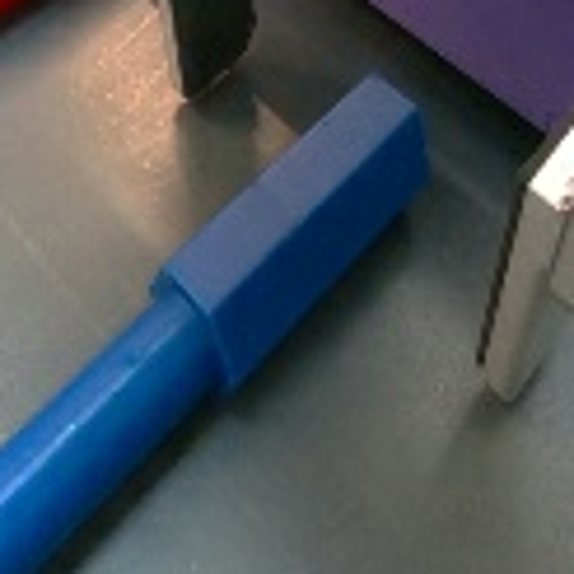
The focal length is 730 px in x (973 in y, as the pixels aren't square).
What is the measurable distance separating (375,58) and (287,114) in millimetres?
27

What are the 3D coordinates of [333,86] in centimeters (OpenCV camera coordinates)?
(1.1, -3.6, 17.7)

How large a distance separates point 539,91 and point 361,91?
0.139ft

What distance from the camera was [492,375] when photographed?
12.9 cm

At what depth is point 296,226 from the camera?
128 millimetres

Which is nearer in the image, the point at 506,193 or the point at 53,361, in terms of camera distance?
the point at 53,361

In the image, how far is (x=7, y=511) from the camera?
0.10 meters

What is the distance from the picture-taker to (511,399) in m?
0.13

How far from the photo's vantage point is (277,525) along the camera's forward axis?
0.401 ft

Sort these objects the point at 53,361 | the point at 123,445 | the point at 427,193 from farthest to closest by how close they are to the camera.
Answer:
the point at 427,193 → the point at 53,361 → the point at 123,445

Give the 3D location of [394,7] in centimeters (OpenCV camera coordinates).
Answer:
(2.6, -5.1, 18.0)

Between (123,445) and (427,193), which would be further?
(427,193)

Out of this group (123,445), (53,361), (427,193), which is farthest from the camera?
(427,193)

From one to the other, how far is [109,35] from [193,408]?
0.09 meters

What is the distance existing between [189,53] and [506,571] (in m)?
0.11

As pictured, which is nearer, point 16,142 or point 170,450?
point 170,450

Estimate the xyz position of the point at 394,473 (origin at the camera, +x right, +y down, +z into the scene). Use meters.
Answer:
(0.019, 0.025, 0.127)

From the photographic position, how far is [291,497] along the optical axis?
0.12 m

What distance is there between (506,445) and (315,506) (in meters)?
0.04

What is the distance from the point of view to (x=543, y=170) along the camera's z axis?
0.11m

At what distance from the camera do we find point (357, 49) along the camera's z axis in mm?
184

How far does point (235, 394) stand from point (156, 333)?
0.069ft

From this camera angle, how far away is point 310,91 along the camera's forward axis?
0.576 feet
